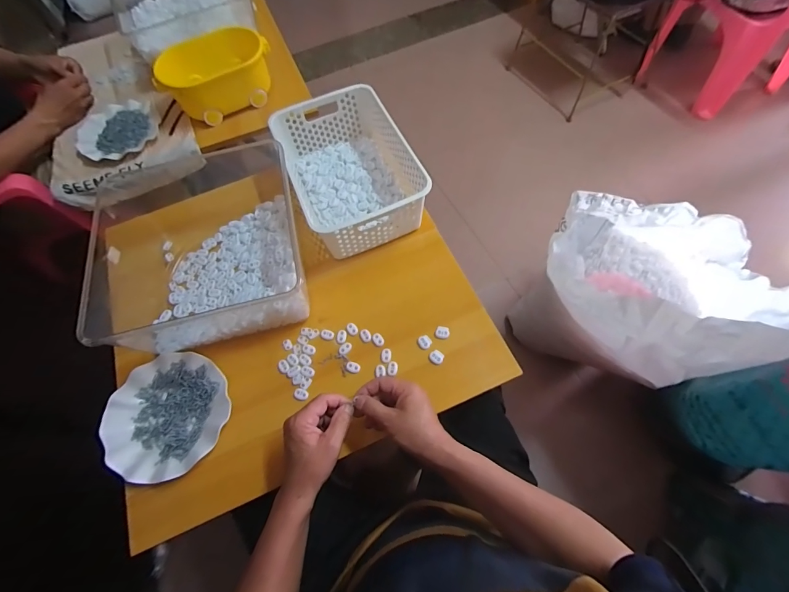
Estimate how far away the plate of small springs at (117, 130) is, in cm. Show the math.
Opposite edges: (75, 146), (154, 118)
Physical size ≈ 19.1 cm
Size in pixels = √((154 - 75)² + (146 - 118)²) = 84 px
Focal length ≈ 370 px
Depth = focal length × physical size / size in pixels = 370 × 19.1 / 84 = 84.1 cm
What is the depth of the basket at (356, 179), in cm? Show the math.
Opposite edges: (325, 94), (385, 243)
Physical size ≈ 29.9 cm
Size in pixels = √((385 - 325)² + (243 - 94)²) = 161 px
Depth = focal length × physical size / size in pixels = 370 × 29.9 / 161 = 68.7 cm
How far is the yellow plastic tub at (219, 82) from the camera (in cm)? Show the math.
Opposite edges: (152, 75), (270, 75)
Physical size ≈ 26.7 cm
Size in pixels = 270 - 152 = 118 px
Depth = focal length × physical size / size in pixels = 370 × 26.7 / 118 = 83.7 cm
